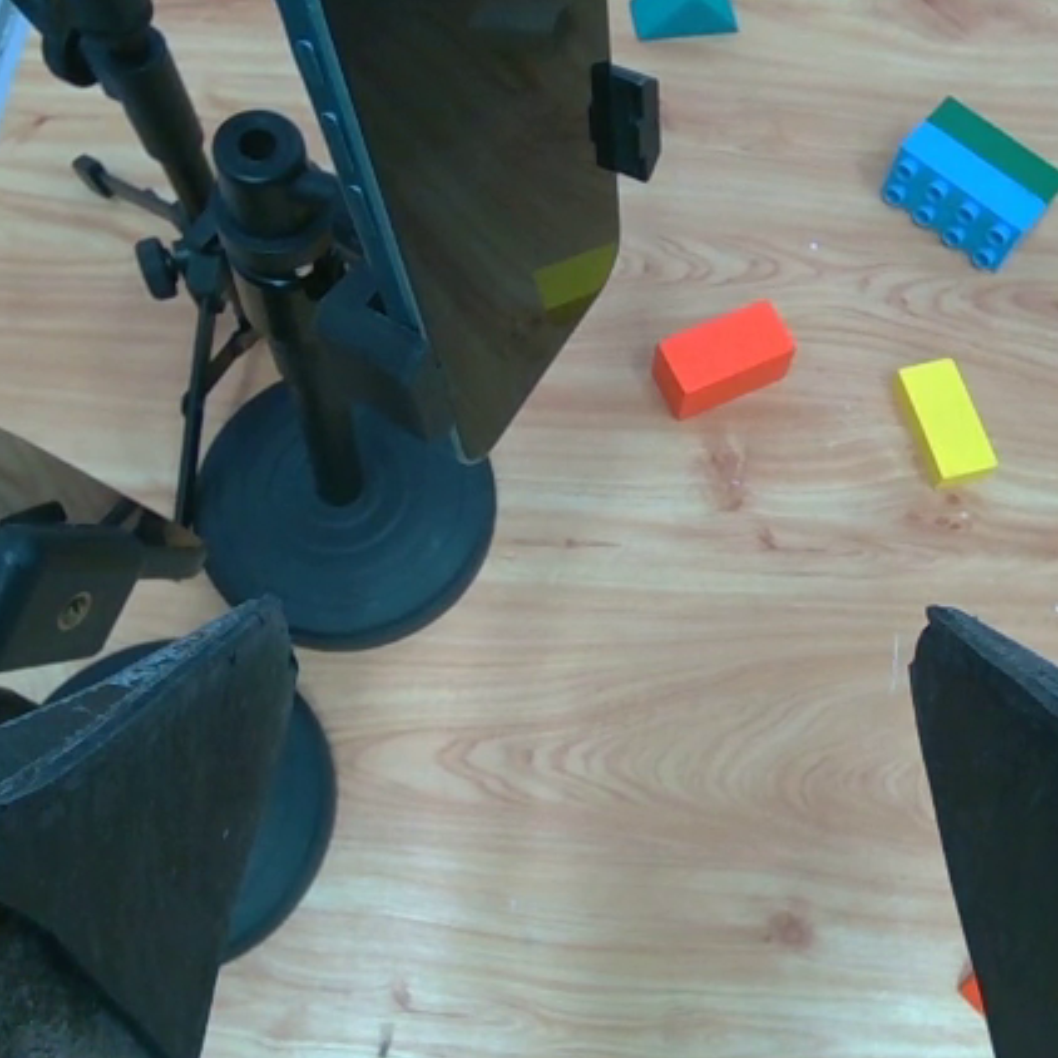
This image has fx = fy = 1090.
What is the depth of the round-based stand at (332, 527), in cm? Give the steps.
Physical size ≈ 10.6 cm
Edge pixels: (200, 475), (469, 581)
Apparent size = √((469 - 200)² + (581 - 475)²) = 289 px
Depth = focal length × physical size / apparent size = 1090 × 10.6 / 289 = 40.0 cm
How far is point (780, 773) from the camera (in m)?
0.389
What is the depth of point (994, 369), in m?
0.456
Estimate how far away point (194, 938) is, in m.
0.115
